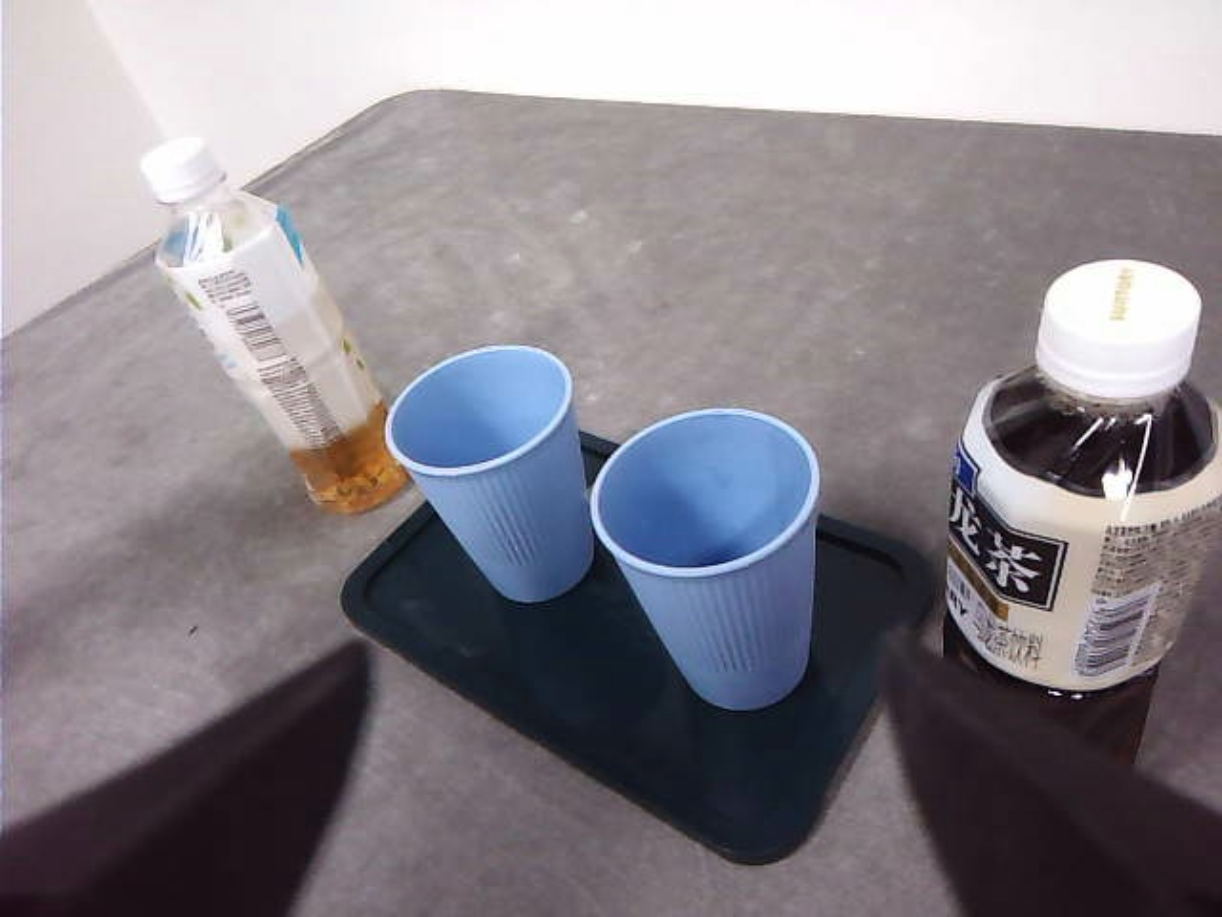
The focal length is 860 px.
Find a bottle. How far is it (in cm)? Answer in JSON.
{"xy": [231, 256], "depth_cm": 38.3}
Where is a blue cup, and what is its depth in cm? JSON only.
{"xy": [482, 428], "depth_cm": 40.2}
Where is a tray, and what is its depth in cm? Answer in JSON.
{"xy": [575, 669], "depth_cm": 38.9}
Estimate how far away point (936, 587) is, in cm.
38.3
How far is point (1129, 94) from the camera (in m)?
0.599
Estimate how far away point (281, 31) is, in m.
1.058
